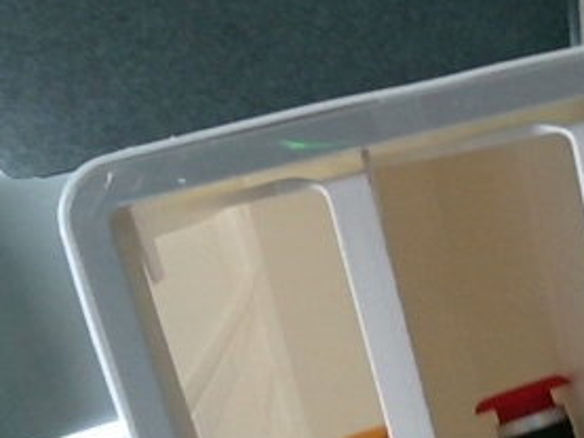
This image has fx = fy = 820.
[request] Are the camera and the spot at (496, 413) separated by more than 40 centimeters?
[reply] no
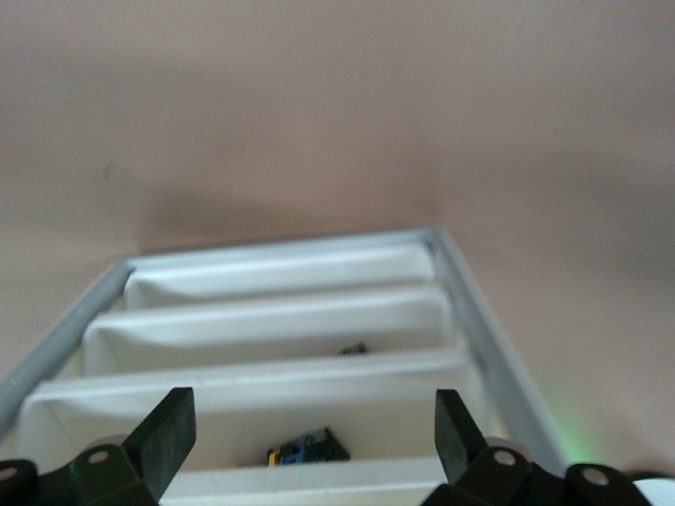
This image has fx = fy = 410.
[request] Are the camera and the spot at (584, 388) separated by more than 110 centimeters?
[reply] no
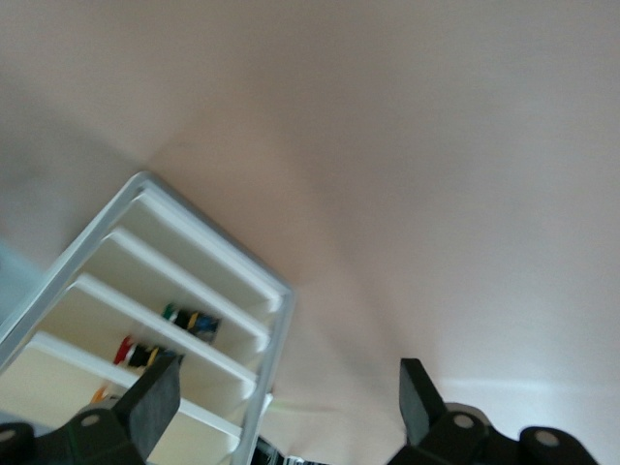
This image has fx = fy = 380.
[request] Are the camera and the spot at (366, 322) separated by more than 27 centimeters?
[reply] yes
